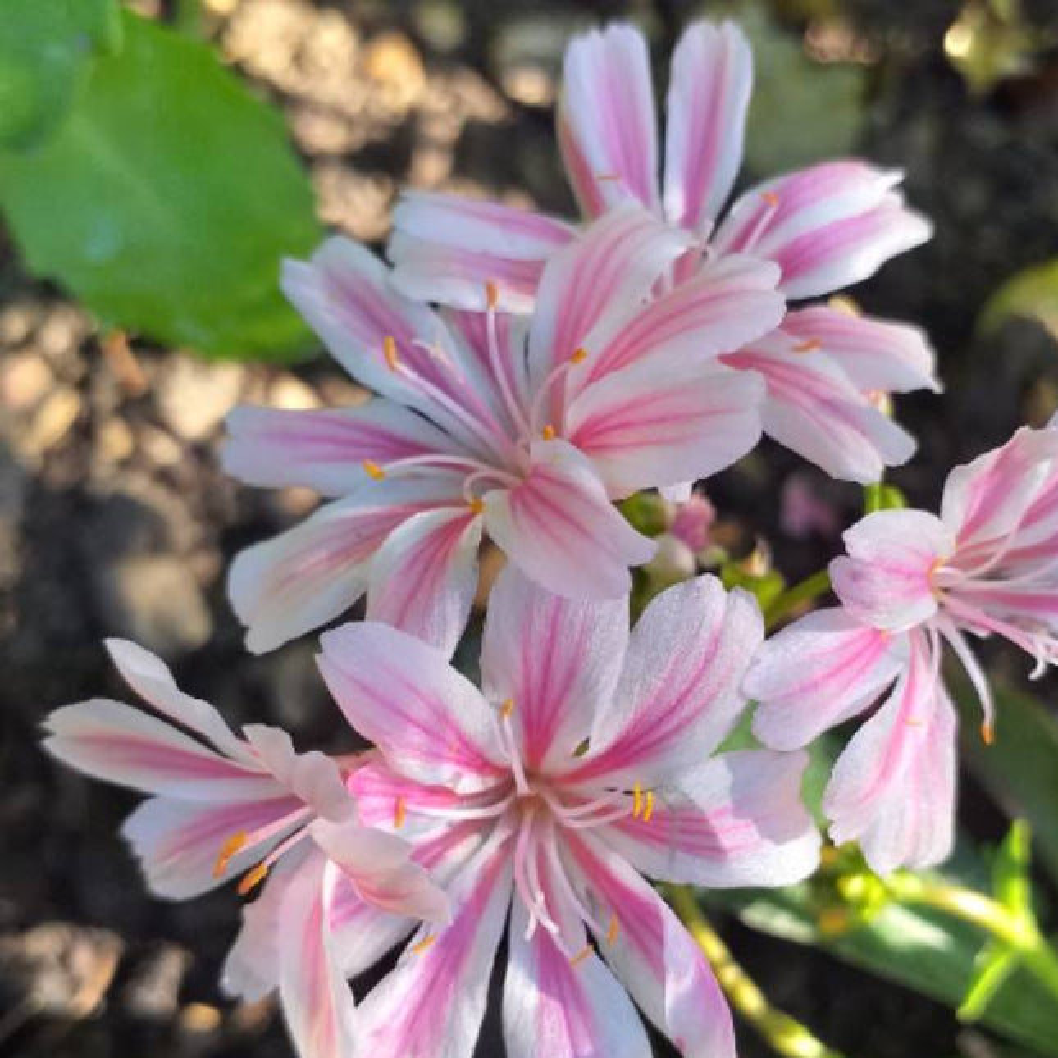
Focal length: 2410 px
In the real scene, the flower cluster at pixel 563,663 and the spot at 840,405 are separated by 24 millimeters, point to point.
A straight line from the flower petal at pixel 435,1001 to the broad green leaf at pixel 1037,783 would be 71 millimeters long.
The scene depth at the flower petal at pixel 435,1001 is 137 millimeters.
Of the two, the flower cluster at pixel 563,663 and the broad green leaf at pixel 1037,783, the farther is the broad green leaf.
